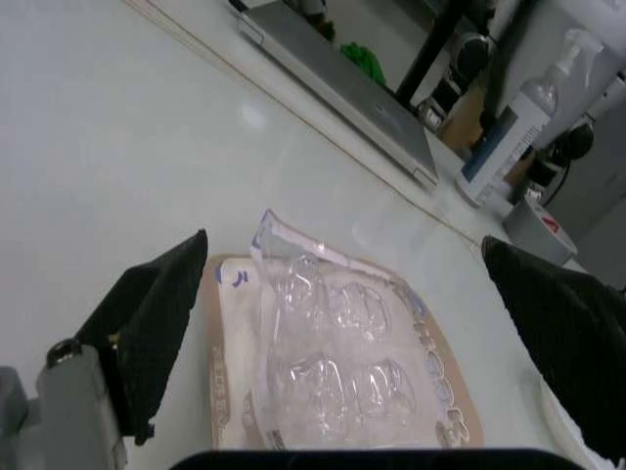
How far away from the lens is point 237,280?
0.188 metres

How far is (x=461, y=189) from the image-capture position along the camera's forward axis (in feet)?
1.696

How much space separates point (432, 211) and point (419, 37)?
6.592 ft

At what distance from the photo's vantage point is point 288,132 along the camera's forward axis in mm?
326

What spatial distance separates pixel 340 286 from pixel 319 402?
0.068 m

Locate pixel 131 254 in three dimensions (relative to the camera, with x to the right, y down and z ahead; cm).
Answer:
(-9.5, 0.7, 16.7)

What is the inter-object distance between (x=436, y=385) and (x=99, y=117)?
0.874 feet

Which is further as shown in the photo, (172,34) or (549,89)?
(549,89)

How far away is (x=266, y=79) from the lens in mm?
369

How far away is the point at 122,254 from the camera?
164mm

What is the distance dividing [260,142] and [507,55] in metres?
0.665

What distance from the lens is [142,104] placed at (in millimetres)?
235

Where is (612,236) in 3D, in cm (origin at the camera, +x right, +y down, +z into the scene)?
(110.0, -0.2, 115.0)

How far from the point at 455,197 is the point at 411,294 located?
28.2 cm

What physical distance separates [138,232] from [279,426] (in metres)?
0.110

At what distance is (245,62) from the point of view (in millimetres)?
366

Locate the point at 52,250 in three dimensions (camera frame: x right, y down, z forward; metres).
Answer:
(-0.122, 0.005, 0.148)

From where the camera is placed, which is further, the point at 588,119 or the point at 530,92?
the point at 588,119

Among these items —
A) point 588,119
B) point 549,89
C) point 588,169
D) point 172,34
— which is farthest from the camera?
point 588,169

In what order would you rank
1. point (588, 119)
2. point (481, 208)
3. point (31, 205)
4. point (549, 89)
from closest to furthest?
point (31, 205), point (549, 89), point (481, 208), point (588, 119)

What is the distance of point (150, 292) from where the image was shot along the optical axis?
82 mm

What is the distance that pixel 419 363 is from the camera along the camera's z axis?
0.731 feet

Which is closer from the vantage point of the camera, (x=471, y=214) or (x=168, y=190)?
(x=168, y=190)
